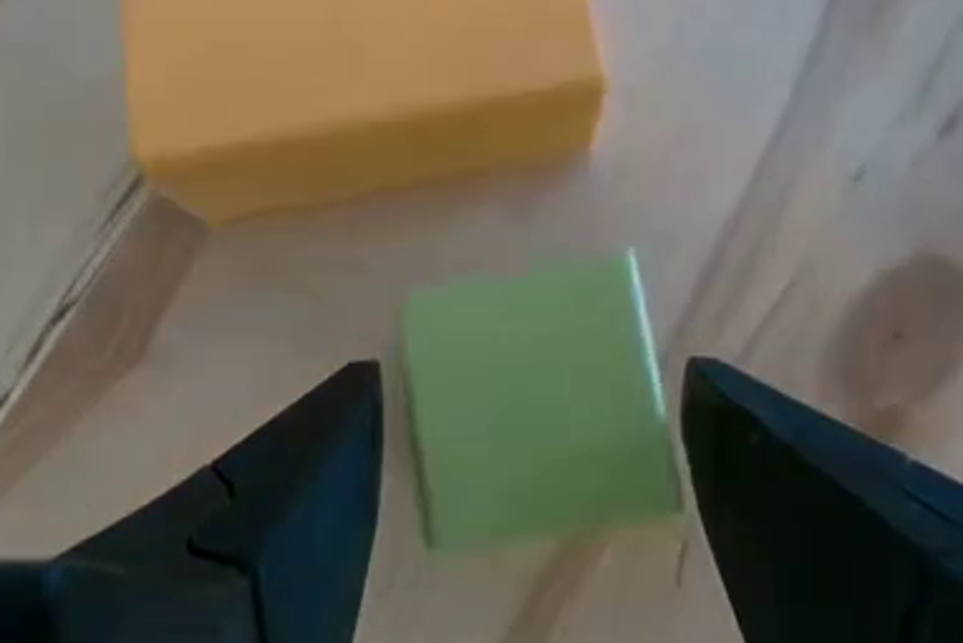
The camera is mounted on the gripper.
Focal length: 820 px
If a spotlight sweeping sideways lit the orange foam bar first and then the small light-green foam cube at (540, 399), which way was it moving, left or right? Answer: right
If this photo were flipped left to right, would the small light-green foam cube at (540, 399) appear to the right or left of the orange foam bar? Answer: left
